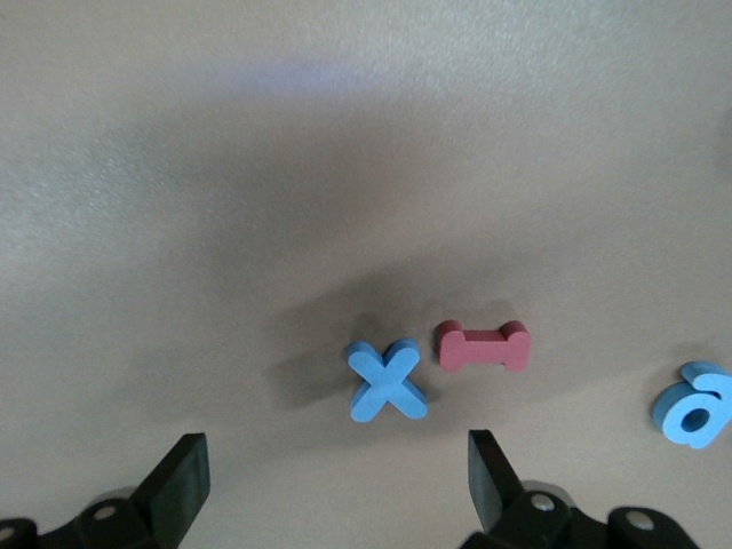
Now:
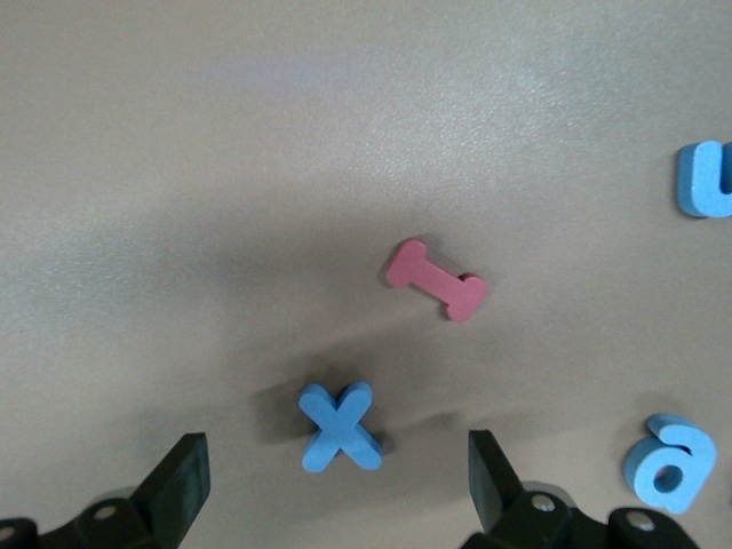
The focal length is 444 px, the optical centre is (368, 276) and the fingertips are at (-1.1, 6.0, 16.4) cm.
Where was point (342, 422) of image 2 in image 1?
[390, 377]
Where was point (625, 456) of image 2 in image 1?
[655, 400]
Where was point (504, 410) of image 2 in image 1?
[544, 360]
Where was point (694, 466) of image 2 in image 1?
[722, 409]
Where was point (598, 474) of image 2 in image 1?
[628, 415]
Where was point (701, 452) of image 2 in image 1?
[729, 397]
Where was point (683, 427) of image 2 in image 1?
[717, 375]
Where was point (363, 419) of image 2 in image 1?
[410, 374]
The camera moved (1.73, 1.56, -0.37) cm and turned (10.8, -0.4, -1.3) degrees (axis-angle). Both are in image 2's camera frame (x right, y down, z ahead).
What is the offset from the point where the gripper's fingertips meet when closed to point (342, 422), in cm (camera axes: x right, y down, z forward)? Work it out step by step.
In image 1: (390, 377)
Lens distortion: small
Without the rotation = (390, 377) rotated by (-10.8, 0.4, 1.3) degrees = (391, 471)
Shift in x = 391 - 342 = 49 px
Pixels from centre = 391 - 368 = 23 px
Depth = (focal length * move right - pixels from centre * move ahead) / shift = (444 * 1.73 - 23 * (-0.37)) / 49 = (768.12 - (-8.51)) / 49 = 776.63 / 49 = 15.8 cm
Right of the camera = (x - centre x) * depth / focal length = (342 - 368) * 15.8 / 444 = -0.9 cm
Down from the camera = (y - centre y) * depth / focal length = (422 - 276) * 15.8 / 444 = 5.2 cm
Offset = (right, down, depth) - fingertips = (-0.9, 5.2, 15.8) - (-1.1, 6.0, 16.4) = (0.2, -0.8, -0.6) cm
Would the fingertips close on that exact spot? yes
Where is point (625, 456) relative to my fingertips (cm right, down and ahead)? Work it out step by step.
In image 1: (655, 400)
Lens distortion: small
Without the rotation = (655, 400) rotated by (-10.8, 0.4, 1.3) degrees = (678, 505)
Shift in x = 678 - 625 = 53 px
Pixels from centre = 678 - 368 = 310 px
Depth = (focal length * move right - pixels from centre * move ahead) / shift = (444 * 1.73 - 310 * (-0.37)) / 53 = (768.12 - (-114.7)) / 53 = 882.82 / 53 = 16.7 cm
Right of the camera: about 9.8 cm
Down from the camera: about 6.9 cm
Offset = (right, down, depth) - fingertips = (9.8, 6.9, 16.7) - (-1.1, 6.0, 16.4) = (10.9, 0.9, 0.3) cm
Would the fingertips close on that exact spot? no
